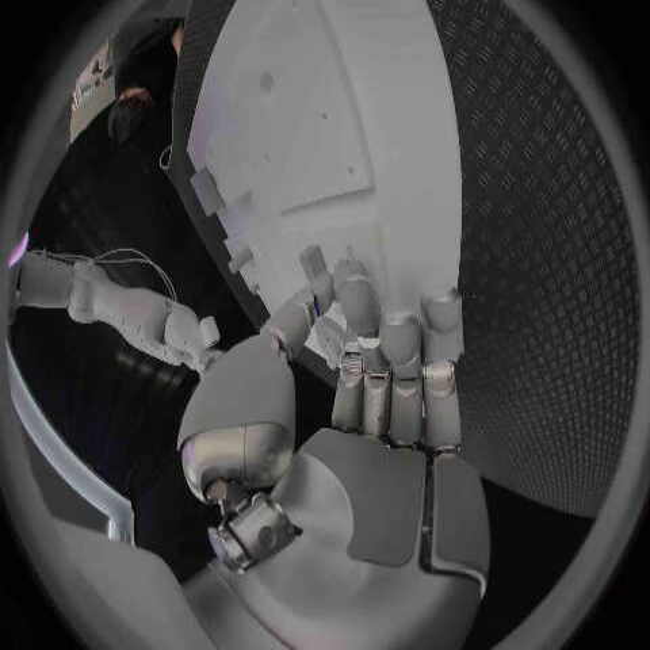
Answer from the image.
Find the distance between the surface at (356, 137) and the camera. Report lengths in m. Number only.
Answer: 0.080
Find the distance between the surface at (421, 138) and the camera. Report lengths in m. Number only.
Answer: 0.067
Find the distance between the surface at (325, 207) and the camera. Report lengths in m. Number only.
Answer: 0.135
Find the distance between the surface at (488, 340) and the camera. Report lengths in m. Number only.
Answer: 0.105
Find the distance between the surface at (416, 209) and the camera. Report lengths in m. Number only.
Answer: 0.092
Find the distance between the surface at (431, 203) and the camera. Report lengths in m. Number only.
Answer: 0.084
